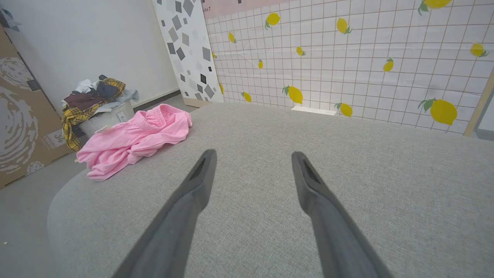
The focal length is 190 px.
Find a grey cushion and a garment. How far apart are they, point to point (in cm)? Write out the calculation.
Grey cushion: pixel (366, 181), depth ≈ 23.6 cm
Garment: pixel (135, 137), depth ≈ 37.2 cm
Offset in the image plane ≈ 37.2 cm
Depth offset = 37.2 − 23.6 = 13.6 cm
Total distance = √(offset in the image plane² + depth offset²) = √(37.2² + 13.6²) = 39.6 cm
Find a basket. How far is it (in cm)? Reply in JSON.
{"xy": [108, 117], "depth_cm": 123.5}
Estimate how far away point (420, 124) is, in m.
0.699
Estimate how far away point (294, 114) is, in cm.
43.9
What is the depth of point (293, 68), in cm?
91.8
